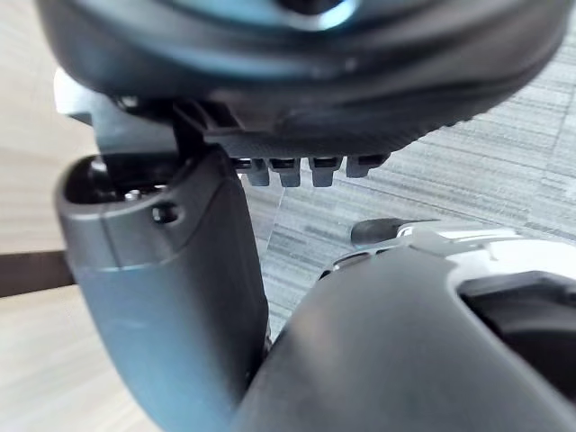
The spot at <410, 266> has a depth from the camera of 3.2 in.
The distance from the camera to the spot at <282, 295> is 24.8 in.
The z-distance from the camera to the spot at <290, 192> is 24.7 in.
Between the spot at <342, 292> and the spot at <532, 253>, the object deeper in the scene is the spot at <532, 253>.
From the look of it, the spot at <336, 267> is 4.7 in from the camera.
The z-distance from the camera to the spot at <269, 372> is 2.5 in.
